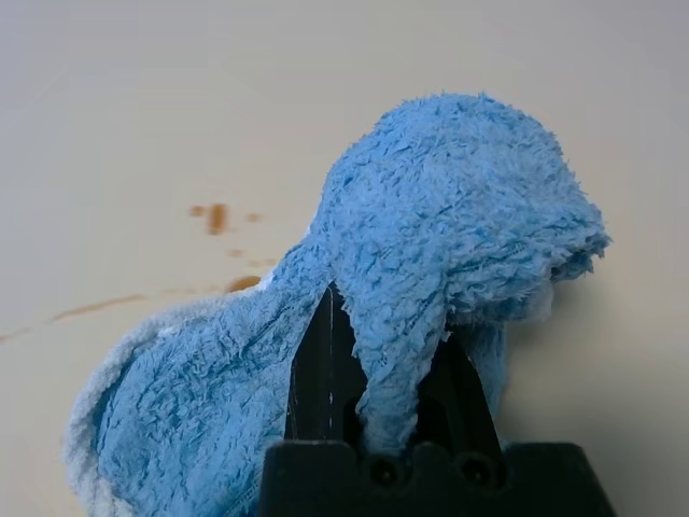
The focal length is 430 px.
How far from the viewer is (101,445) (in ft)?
0.340

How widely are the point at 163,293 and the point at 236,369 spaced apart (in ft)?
0.228

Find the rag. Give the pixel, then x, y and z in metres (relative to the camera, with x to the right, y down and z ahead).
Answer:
[431,247], at (0.017, -0.002, 0.077)

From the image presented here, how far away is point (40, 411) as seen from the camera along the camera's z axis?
0.146m

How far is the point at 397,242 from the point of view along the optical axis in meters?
0.078

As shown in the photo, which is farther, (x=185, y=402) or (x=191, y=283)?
(x=191, y=283)

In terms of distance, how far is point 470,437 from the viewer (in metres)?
0.071

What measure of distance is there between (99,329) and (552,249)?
15.3 centimetres

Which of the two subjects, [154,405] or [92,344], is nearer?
[154,405]

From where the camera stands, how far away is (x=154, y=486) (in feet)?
0.329

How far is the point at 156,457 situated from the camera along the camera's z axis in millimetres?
101

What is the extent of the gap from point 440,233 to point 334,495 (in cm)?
4.6

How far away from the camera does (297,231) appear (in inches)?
6.28

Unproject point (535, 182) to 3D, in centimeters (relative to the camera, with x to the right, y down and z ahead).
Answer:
(4.0, -1.5, 8.5)

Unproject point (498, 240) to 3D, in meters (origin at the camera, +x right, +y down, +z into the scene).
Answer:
(0.029, -0.003, 0.076)

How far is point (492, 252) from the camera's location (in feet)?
0.249

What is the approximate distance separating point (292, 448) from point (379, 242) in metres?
0.039
